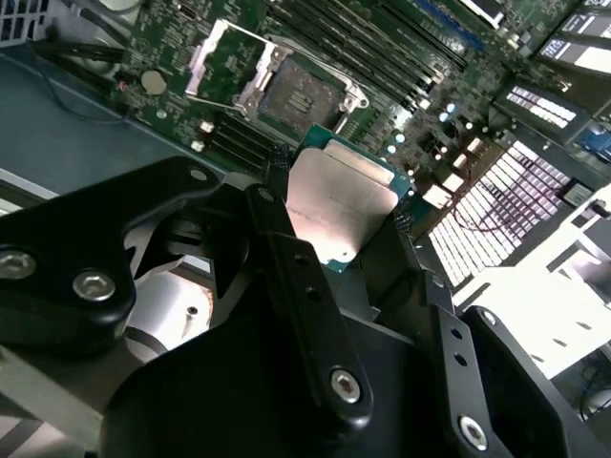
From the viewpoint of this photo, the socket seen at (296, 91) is 32 cm away.
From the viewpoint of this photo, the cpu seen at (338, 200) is 14 cm away.
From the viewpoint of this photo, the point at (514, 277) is 25 cm away.
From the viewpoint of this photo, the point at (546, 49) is 30 cm away.
